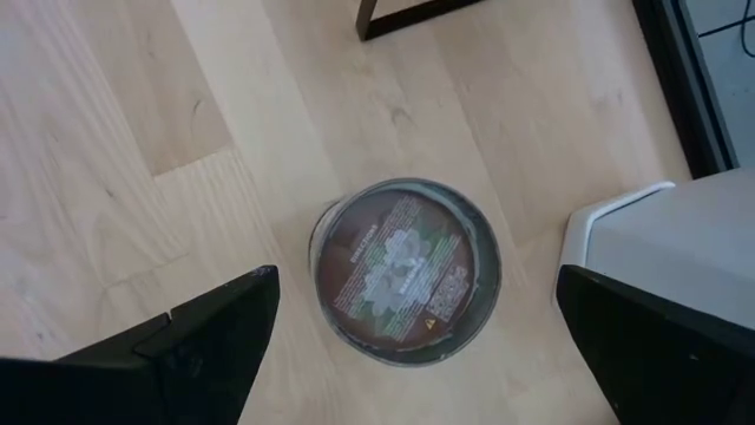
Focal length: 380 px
Query: To grasp the round can, what opening width is needed (meters)?
Result: The round can: about 0.077 meters.
